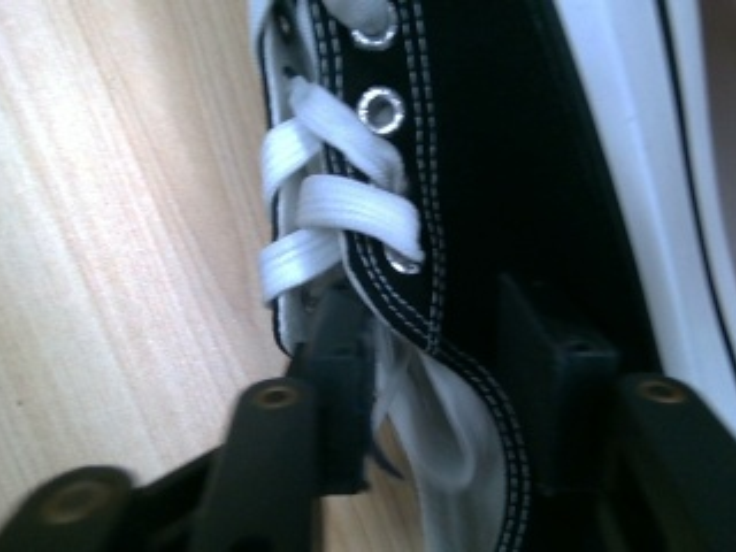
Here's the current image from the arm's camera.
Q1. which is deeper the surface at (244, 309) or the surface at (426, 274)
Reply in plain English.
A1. The surface at (244, 309) is farther.

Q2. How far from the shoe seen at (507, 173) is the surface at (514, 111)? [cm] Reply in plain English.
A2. approx 1.7 cm

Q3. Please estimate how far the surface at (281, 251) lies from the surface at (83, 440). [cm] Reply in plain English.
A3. 9.9 cm

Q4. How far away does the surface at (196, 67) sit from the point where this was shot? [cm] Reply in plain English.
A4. The depth is 15.1 cm.

